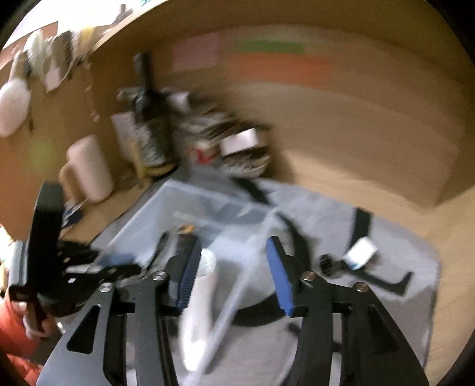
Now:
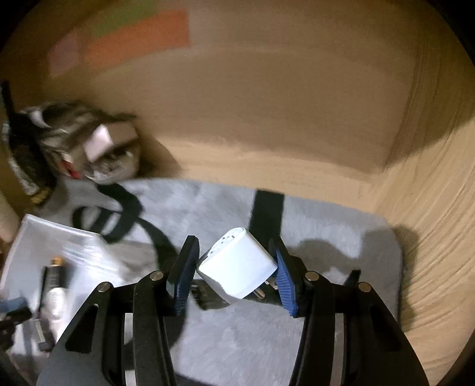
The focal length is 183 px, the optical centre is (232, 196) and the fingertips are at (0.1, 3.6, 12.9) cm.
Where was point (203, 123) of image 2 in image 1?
[325, 150]
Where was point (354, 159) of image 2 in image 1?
[417, 195]
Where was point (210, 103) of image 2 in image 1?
[334, 137]
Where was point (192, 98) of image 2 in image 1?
[321, 129]
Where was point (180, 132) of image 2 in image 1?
[306, 152]
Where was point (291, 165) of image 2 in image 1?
[377, 193]
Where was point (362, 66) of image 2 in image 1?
[433, 131]
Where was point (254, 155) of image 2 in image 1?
[353, 182]
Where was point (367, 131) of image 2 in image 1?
[428, 176]
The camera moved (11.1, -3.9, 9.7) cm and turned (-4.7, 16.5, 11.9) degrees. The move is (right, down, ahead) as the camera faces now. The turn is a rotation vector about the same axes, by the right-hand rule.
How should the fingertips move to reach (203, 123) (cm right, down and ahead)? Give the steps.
In image 1: (325, 150)
Lens distortion: too large to triangulate
Depth by eye ≈ 27.1 cm
Right of the camera ≈ -4.7 cm
Down from the camera ≈ -11.5 cm
Offset = (right, down, depth) - fingertips = (-4.7, -11.5, 27.1) - (0.1, 3.6, 12.9) = (-4.8, -15.1, 14.2) cm
Between the fingers? no
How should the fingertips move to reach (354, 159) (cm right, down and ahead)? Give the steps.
In image 1: (417, 195)
Lens distortion: too large to triangulate
Depth by eye ≈ 24.6 cm
Right of the camera ≈ 20.0 cm
Down from the camera ≈ -6.2 cm
Offset = (right, down, depth) - fingertips = (20.0, -6.2, 24.6) - (0.1, 3.6, 12.9) = (19.9, -9.8, 11.7) cm
Between the fingers? no
